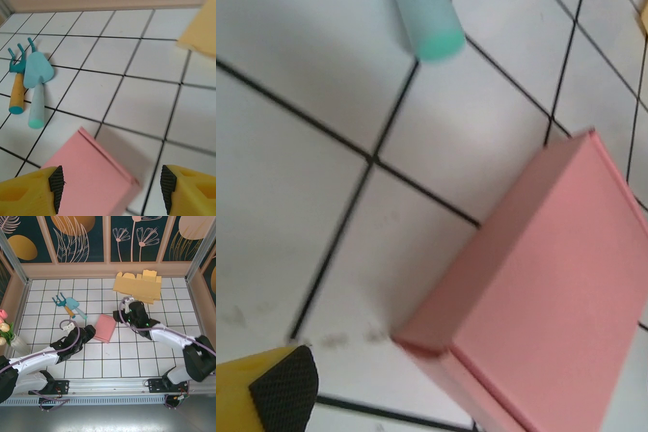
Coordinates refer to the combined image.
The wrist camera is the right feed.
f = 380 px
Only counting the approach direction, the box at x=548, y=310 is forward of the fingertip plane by 72 mm.
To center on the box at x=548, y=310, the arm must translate right.
